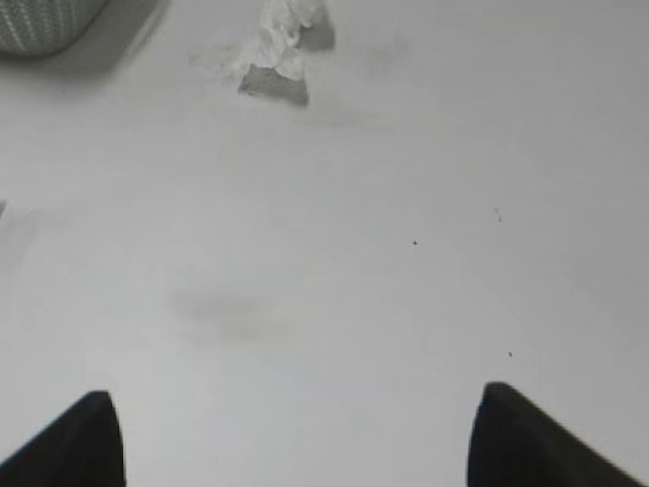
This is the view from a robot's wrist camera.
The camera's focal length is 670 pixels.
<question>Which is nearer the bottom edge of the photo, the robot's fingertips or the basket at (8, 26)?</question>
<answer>The robot's fingertips.</answer>
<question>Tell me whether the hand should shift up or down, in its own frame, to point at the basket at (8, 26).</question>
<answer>Up.</answer>
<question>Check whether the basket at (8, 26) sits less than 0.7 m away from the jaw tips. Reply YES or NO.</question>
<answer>YES.</answer>
